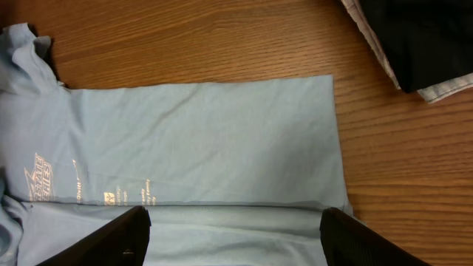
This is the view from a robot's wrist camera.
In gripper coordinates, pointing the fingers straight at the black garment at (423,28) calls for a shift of 120 mm right and 68 mm up.
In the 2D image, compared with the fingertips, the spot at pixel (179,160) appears higher.
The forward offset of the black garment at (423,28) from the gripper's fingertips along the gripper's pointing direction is 95 mm.
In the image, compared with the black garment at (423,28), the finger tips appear lower.
